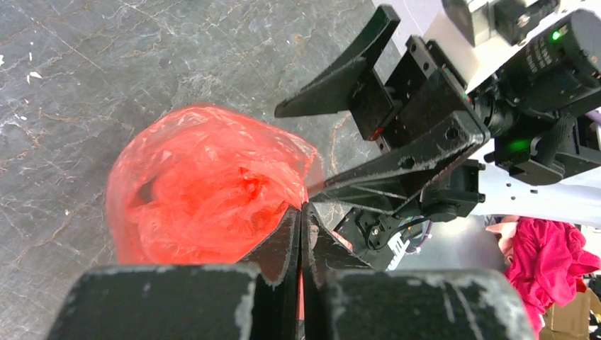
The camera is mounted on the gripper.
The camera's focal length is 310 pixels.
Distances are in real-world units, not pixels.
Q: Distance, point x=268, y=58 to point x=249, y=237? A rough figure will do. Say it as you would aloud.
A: three hundred twenty-two millimetres
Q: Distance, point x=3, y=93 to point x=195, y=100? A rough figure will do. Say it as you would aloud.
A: one hundred sixty-three millimetres
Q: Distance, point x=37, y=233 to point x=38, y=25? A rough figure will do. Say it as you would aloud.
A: one hundred ninety-one millimetres
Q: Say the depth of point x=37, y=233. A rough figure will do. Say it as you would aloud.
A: two hundred fifty-four millimetres
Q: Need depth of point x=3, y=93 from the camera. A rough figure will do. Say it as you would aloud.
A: two hundred fifty-nine millimetres
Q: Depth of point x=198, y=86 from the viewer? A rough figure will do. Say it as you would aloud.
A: three hundred sixty-five millimetres
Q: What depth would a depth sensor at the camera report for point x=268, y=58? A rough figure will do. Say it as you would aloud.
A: four hundred thirty-six millimetres
